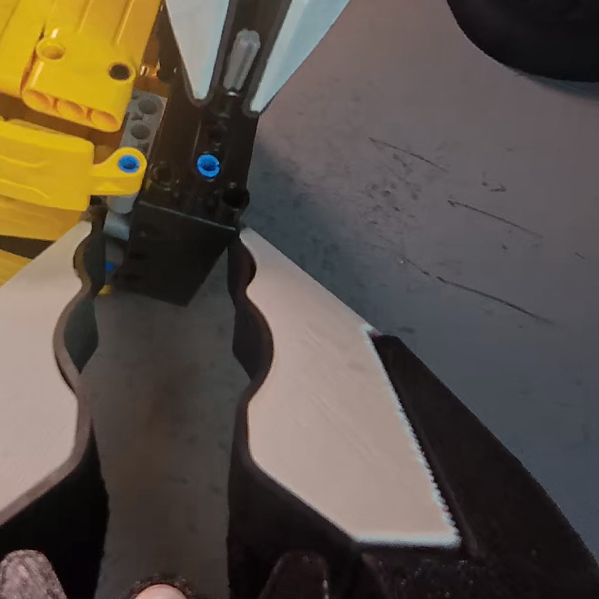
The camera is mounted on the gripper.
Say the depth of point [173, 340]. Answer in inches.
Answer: Close to 6.9in.
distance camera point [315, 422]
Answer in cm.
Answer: Around 8.2cm.
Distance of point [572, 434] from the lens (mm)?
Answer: Close to 201mm.
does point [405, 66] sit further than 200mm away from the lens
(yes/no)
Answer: Yes.
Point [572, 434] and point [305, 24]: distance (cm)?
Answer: Somewhere around 16.2cm.
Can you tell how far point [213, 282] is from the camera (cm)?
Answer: Depth: 18.8cm.
